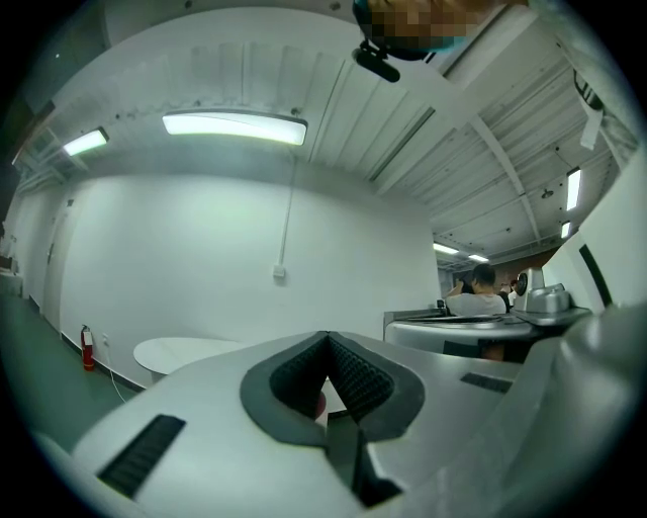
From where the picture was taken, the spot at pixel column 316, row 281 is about 131 centimetres away.
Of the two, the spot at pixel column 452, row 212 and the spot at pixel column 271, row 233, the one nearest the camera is the spot at pixel column 271, row 233.
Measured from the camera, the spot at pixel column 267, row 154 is 145 centimetres away.
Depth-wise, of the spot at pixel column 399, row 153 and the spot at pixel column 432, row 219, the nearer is the spot at pixel column 399, row 153.
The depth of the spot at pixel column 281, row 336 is 111 centimetres.
